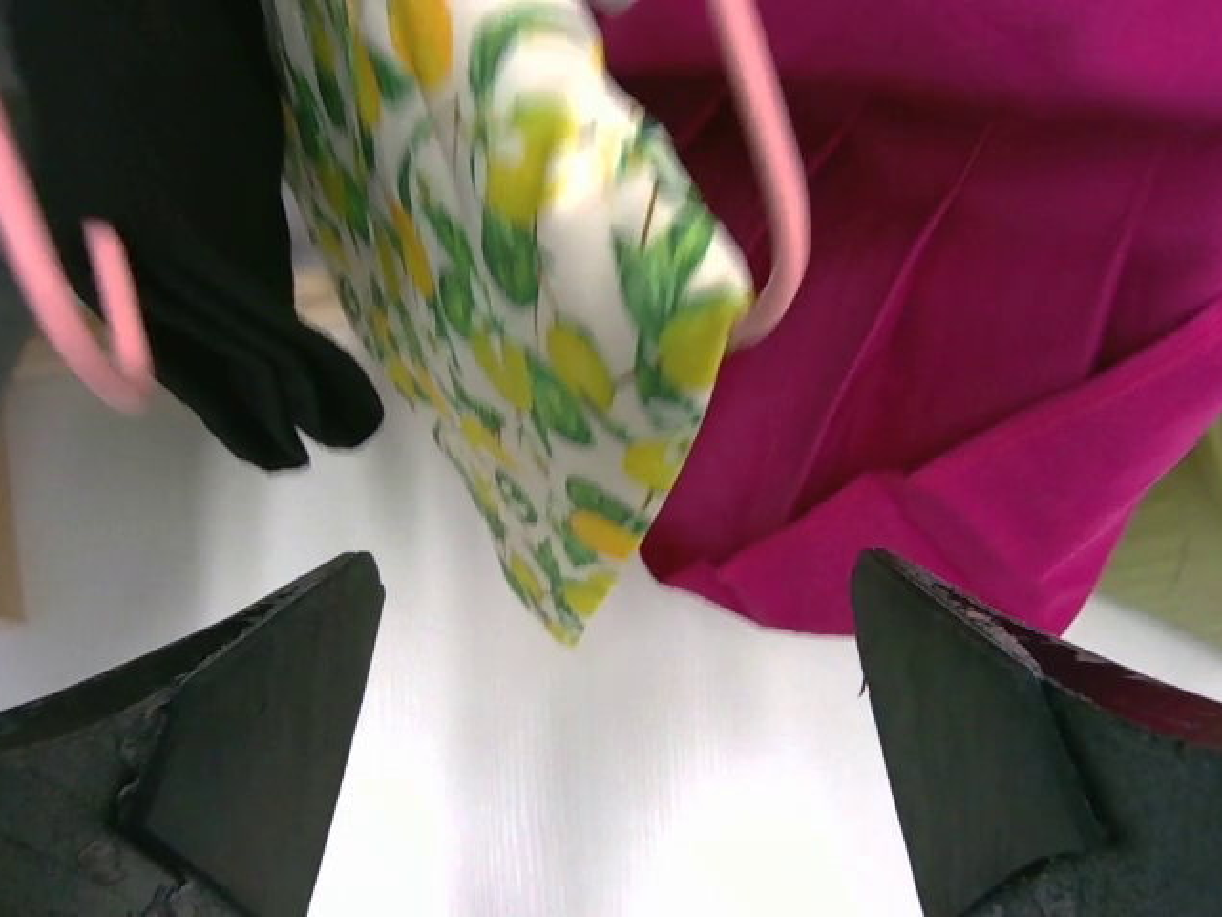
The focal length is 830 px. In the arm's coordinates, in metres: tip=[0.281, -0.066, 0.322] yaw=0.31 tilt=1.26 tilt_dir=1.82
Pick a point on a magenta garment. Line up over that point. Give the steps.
Magenta garment: pixel (1060, 144)
Going straight down, the gripper lands at: (509, 705)
Offset right in the image ≈ 0.100 m
Offset up in the image ≈ 0.097 m
Image right, in the arm's axes = (cos(yaw), sin(yaw)) = (cos(0.31), sin(0.31)) = (0.952, 0.305)
Image up, in the arm's axes = (-sin(yaw), cos(yaw)) = (-0.305, 0.952)
Move = offset right * image right + offset up * image up = 0.100 * (0.952, 0.305) + 0.097 * (-0.305, 0.952) = (0.066, 0.123) m
Goal = tip + move = (0.281, -0.066) + (0.066, 0.123) = (0.347, 0.057) m
Length of the move = sqrt(0.066^2 + 0.123^2) = 0.140 m
Lined up before moving (within 0.02 m)? 0.140 >= 0.02, so no
